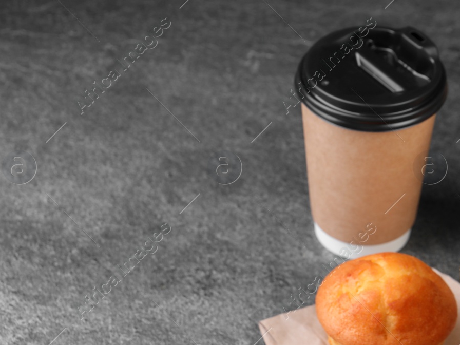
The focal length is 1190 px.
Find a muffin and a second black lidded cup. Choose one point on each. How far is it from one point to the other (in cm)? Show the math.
Muffin: at (385, 315), depth ≈ 64.7 cm
Second black lidded cup: at (368, 133), depth ≈ 68.4 cm
Difference in the image plane ≈ 10.3 cm
Depth difference = 68.4 - 64.7 = 3.7 cm
Distance = √(difference in the image plane² + depth difference²) = √(10.3² + 3.7²) = 10.9 cm
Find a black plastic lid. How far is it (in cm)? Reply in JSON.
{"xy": [372, 78], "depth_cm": 69.7}
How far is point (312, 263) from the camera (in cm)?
76.0
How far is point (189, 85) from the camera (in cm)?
89.3
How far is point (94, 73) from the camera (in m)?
0.904
